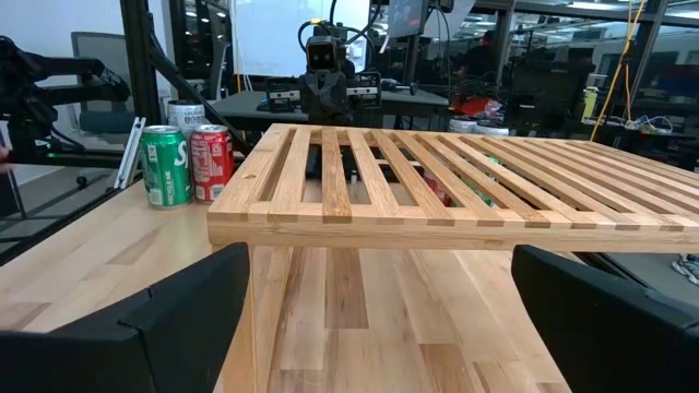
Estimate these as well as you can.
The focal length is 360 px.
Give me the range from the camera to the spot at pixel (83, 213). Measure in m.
Estimated at 0.533 meters.

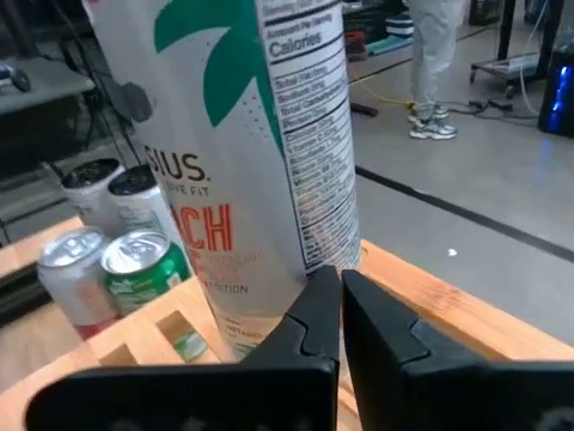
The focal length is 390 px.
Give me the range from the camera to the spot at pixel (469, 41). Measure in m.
Estimated at 4.152 meters.

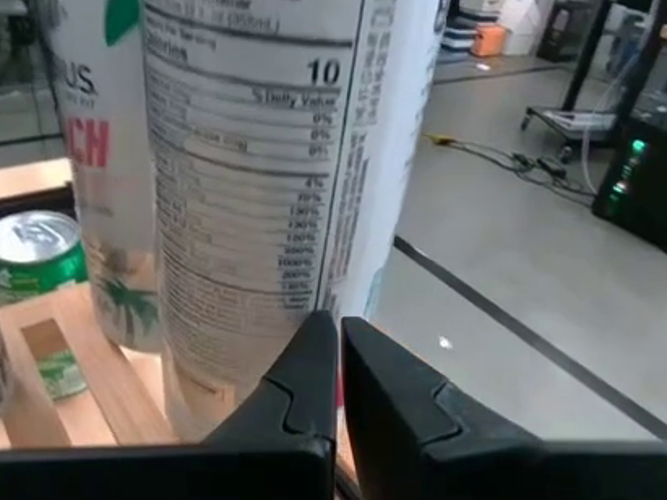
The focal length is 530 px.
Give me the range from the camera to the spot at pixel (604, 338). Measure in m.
Estimated at 1.871 meters.

